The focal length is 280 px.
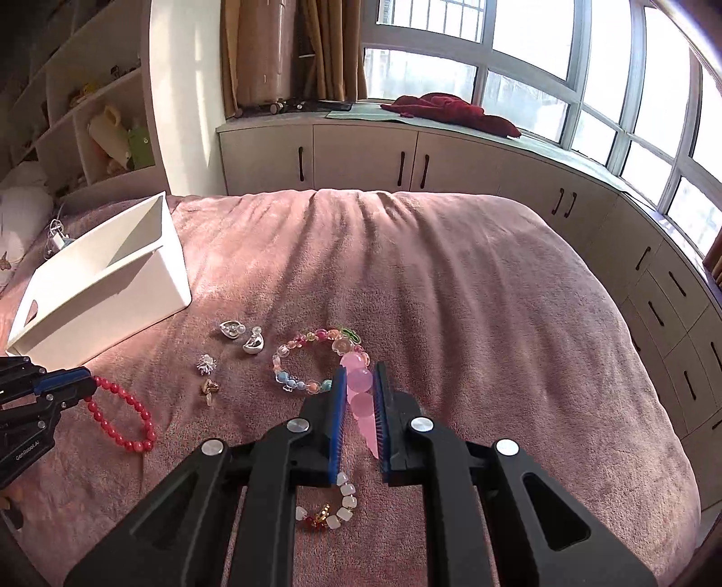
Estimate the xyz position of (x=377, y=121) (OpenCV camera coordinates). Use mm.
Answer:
(57, -588, 777)

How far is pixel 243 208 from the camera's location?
0.446 m

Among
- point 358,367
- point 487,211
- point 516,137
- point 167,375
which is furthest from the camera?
point 516,137

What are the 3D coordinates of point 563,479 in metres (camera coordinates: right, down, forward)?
(0.160, 0.141, 0.138)

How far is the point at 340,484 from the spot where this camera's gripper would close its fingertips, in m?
0.107

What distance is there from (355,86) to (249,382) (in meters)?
1.352

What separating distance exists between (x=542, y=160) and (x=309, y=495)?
1.191 m

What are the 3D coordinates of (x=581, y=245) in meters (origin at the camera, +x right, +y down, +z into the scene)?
(1.106, -0.271, 1.042)

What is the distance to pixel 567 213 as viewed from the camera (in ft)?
3.081

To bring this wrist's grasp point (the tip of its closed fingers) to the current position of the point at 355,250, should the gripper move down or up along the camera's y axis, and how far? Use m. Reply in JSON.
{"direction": "up", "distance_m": 0.099}

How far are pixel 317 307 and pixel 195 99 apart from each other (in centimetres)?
83.8

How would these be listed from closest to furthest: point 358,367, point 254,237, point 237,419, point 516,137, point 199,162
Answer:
1. point 358,367
2. point 237,419
3. point 254,237
4. point 199,162
5. point 516,137

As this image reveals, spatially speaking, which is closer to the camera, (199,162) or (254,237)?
(254,237)

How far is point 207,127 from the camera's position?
2.304 ft

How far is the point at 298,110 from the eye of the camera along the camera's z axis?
0.909 meters

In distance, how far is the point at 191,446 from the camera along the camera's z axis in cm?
17.5

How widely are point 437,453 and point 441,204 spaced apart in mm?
455

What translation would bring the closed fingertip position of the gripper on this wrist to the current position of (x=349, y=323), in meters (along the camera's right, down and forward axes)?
(-0.012, -0.014, 0.138)

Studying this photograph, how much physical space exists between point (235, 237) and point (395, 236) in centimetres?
23.4

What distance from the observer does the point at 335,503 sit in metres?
0.161

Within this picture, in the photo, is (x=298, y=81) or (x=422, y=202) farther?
(x=298, y=81)

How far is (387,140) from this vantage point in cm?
82.1

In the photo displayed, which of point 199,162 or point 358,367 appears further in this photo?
point 199,162

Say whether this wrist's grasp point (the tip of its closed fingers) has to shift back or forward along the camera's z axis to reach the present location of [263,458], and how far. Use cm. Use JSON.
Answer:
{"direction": "back", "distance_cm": 7.0}

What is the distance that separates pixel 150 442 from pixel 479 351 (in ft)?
1.030

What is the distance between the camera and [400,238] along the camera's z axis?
36.5cm

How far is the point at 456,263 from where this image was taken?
32.3 centimetres
